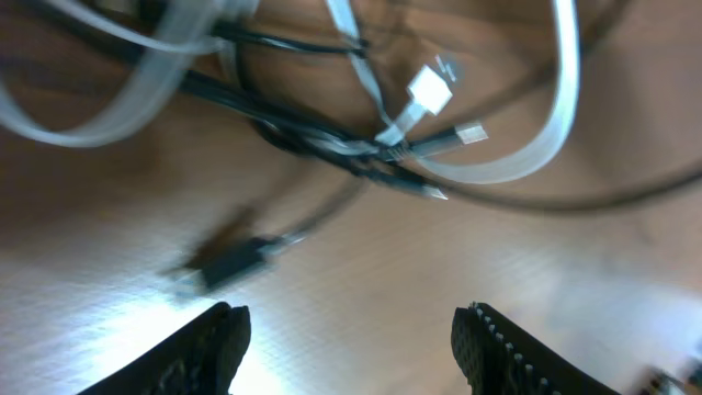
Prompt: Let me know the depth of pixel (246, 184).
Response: It's 5.9 in away.

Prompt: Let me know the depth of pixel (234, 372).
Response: It's 3.7 in away.

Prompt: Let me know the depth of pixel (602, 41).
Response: It's 11.4 in away.

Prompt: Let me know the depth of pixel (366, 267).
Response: It's 7.4 in away.

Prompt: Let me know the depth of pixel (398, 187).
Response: It's 7.6 in away.

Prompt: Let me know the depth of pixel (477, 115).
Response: It's 8.7 in away.

